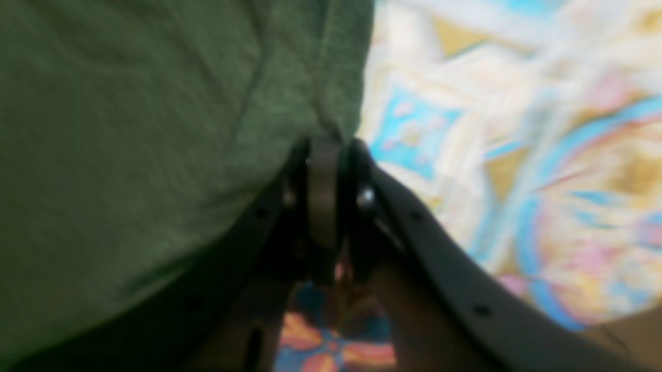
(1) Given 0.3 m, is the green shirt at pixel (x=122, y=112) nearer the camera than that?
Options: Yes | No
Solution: Yes
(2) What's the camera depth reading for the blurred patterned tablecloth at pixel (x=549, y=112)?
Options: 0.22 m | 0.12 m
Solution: 0.12 m
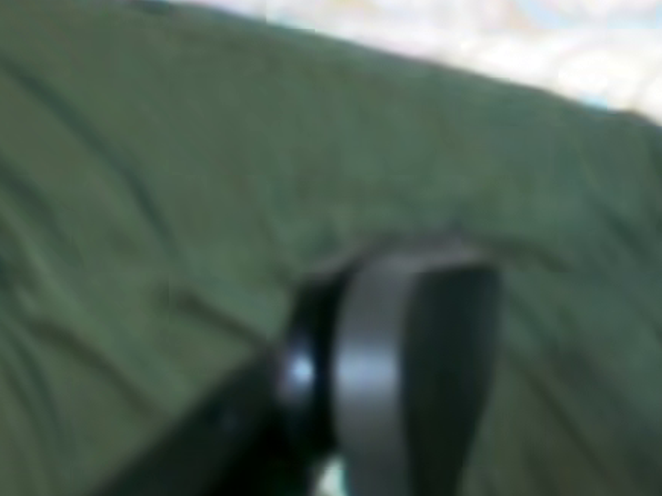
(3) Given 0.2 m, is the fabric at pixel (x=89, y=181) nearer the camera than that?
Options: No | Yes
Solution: No
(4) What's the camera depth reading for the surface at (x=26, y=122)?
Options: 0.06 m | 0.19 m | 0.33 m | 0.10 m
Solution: 0.33 m
